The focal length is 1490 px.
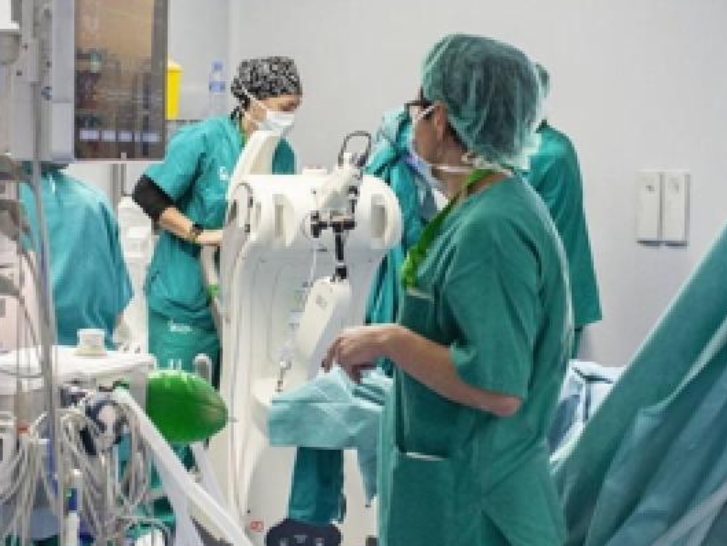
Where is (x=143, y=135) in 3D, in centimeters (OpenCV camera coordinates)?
(-37, -23, 245)

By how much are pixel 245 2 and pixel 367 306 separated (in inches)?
77.4

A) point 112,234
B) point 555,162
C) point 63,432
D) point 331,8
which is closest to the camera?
point 63,432

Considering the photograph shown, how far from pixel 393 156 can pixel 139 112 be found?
1935mm

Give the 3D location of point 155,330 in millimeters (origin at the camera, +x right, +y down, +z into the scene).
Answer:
(-637, 177, 4548)

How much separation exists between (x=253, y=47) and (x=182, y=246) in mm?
1687

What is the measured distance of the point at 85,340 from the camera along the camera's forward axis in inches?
103

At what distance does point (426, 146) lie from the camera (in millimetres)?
2597

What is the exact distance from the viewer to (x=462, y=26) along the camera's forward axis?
18.2 feet

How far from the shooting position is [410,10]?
5.60 metres

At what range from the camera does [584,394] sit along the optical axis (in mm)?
3210

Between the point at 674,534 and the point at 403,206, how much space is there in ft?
6.03

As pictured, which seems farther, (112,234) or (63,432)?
(112,234)

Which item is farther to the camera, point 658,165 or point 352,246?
point 658,165

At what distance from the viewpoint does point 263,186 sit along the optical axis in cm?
385

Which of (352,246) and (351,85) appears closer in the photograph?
(352,246)

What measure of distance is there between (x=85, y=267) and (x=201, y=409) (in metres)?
0.95

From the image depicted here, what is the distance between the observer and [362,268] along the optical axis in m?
3.99

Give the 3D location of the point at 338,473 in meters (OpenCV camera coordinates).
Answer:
(-0.07, 0.53, 3.93)

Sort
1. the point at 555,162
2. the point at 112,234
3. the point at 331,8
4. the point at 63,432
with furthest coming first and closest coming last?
the point at 331,8
the point at 555,162
the point at 112,234
the point at 63,432

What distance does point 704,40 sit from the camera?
5177 millimetres

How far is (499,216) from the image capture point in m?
2.37

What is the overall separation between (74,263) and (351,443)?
777mm
